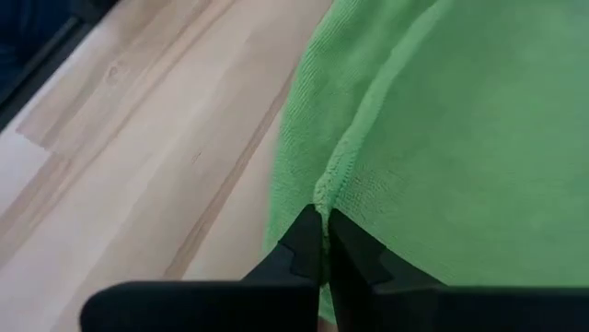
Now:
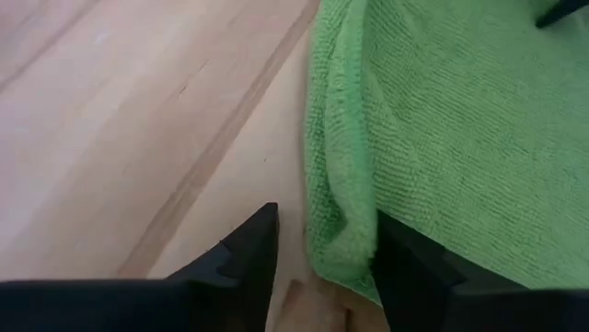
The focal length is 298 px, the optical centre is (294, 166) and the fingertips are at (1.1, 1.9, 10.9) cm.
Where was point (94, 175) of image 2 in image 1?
[138, 225]
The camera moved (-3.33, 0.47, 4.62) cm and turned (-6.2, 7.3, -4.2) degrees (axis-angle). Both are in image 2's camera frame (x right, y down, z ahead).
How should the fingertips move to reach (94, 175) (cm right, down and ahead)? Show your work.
In image 1: (138, 225)
Lens distortion: small
Without the rotation = (138, 225) rotated by (6.2, -7.3, 4.2) degrees = (85, 182)
Parallax in x = 85 - 94 = -9 px, too small to triangulate
Estimated depth ≈ 10.5 cm
Right of the camera = (x - centre x) × depth / focal length = (94 - 294) × 10.5 / 298 = -7.0 cm
Down from the camera = (y - centre y) × depth / focal length = (175 - 166) × 10.5 / 298 = 0.3 cm
Offset = (right, down, depth) - fingertips = (-7.0, 0.3, 10.5) - (1.1, 1.9, 10.9) = (-8.1, -1.6, -0.4) cm
Between the fingers? no
